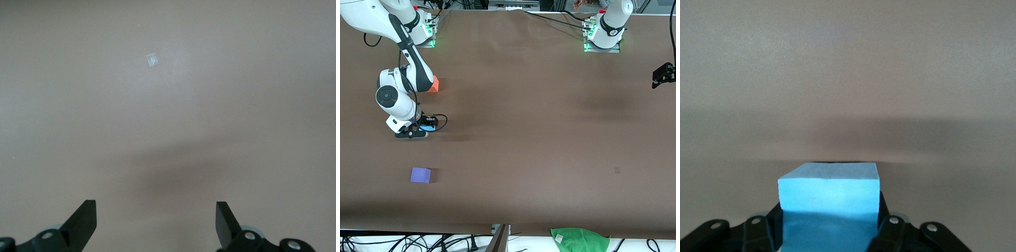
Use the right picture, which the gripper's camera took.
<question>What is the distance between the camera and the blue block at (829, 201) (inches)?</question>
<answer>roughly 4.8 in</answer>
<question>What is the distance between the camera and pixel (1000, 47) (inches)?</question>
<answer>roughly 6.5 in</answer>
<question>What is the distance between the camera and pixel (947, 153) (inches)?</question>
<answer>roughly 7.1 in</answer>
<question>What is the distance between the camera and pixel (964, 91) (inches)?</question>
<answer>roughly 6.8 in</answer>
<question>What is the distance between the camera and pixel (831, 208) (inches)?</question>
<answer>roughly 4.8 in</answer>
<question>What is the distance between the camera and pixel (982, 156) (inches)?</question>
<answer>roughly 7.2 in</answer>
